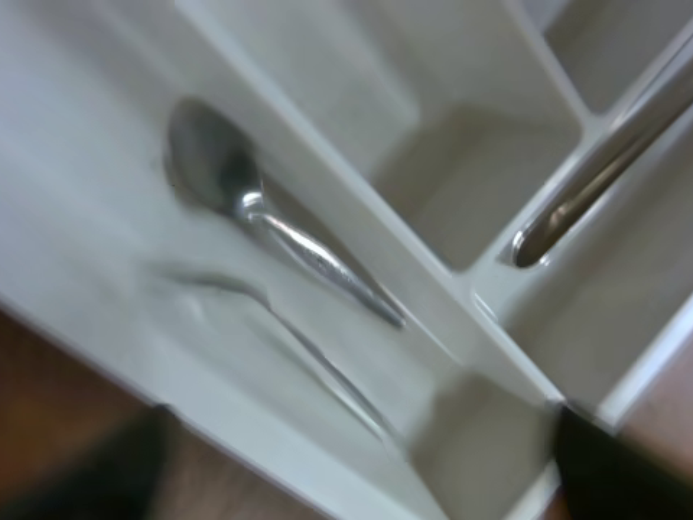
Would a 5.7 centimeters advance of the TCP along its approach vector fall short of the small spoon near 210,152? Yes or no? yes
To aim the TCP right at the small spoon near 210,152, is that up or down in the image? To face the small spoon near 210,152 head-on, the arm should shift in its camera frame up.
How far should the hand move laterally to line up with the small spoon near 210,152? Seen from the wrist camera, the small spoon near 210,152 is offset from the fingertips by 5.6 centimeters left.
